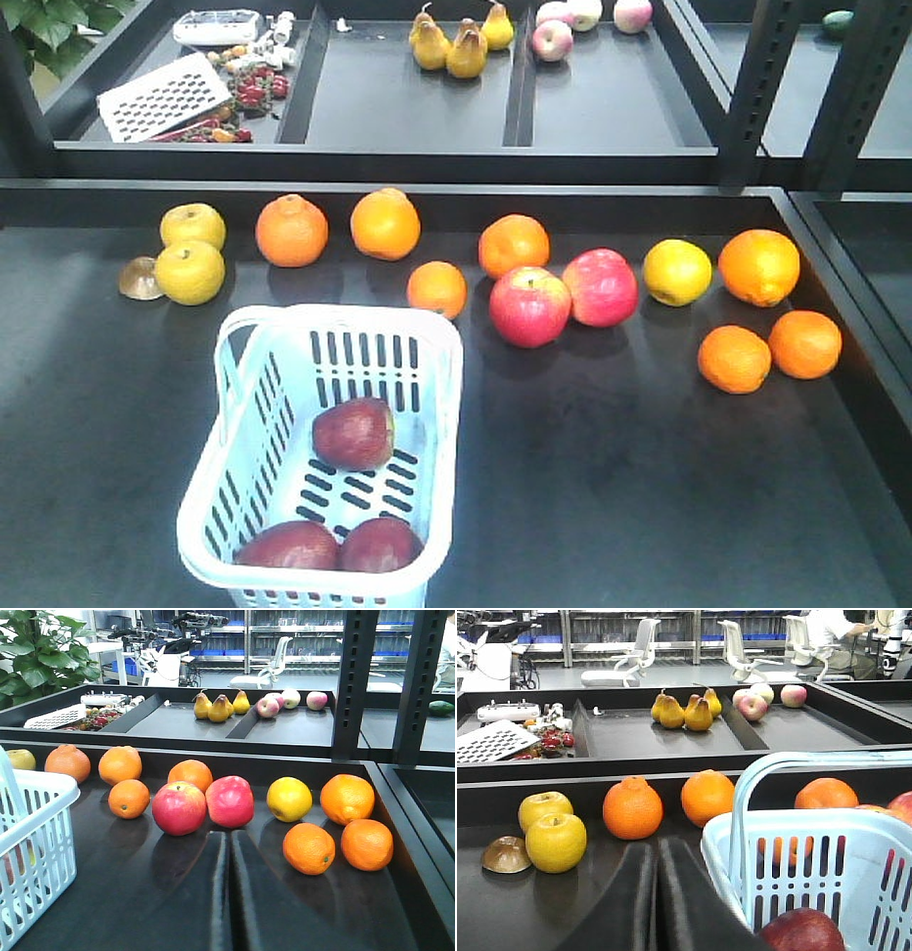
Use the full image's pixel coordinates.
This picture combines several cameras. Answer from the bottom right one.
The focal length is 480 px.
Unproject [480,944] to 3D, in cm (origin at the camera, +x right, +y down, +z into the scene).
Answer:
(-21.4, 17.3, 51.0)

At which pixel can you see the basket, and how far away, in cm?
[743, 862], 36.3 cm

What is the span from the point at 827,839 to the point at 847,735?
85.5cm

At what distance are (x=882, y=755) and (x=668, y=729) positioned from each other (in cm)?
99.0

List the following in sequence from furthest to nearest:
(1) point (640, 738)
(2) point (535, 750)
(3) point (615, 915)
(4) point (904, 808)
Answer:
(1) point (640, 738), (2) point (535, 750), (4) point (904, 808), (3) point (615, 915)

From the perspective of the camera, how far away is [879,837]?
1.576 feet

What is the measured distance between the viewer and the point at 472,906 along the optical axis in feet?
1.872

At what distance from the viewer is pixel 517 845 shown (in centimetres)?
66.1

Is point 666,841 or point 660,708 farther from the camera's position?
point 660,708

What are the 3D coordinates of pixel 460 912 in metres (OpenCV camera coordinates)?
(-0.260, 0.154, 0.559)

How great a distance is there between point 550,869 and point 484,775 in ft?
1.009

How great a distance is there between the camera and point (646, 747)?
3.868 feet

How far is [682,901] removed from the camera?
0.087 meters

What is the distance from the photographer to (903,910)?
470mm

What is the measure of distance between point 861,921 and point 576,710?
110.4 cm

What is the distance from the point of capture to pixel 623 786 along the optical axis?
72.8 centimetres

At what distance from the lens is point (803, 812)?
18.96 inches

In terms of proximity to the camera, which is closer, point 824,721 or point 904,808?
point 904,808
